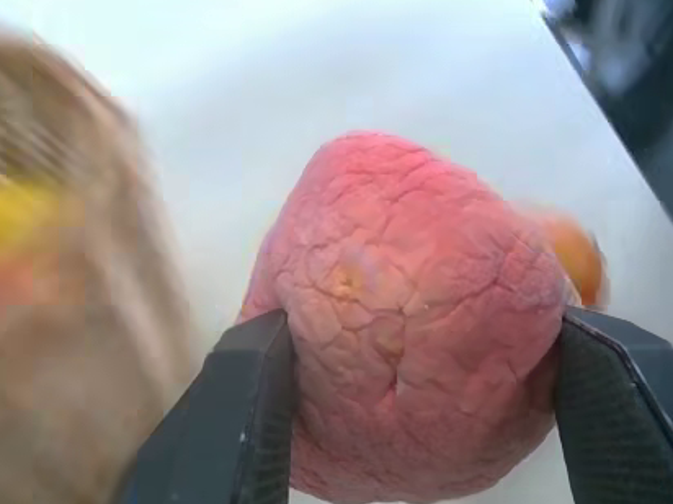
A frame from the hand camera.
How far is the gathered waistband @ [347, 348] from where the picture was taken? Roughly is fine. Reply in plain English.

This photo doesn't show any gathered waistband.

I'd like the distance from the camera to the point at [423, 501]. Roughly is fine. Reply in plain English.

The point at [423, 501] sits 0.10 m from the camera.

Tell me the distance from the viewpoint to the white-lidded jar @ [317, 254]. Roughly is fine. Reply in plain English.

No white-lidded jar in view, so I can't say.

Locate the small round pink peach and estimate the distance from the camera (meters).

[410, 315], 0.08 m

